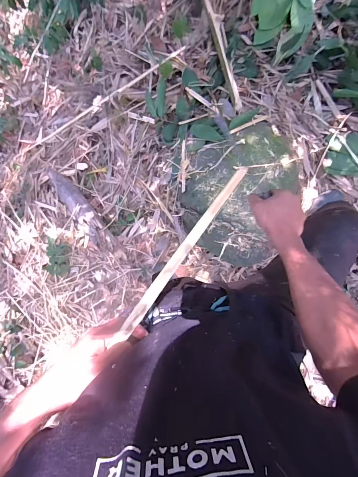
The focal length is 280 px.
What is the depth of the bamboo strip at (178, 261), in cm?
43.2
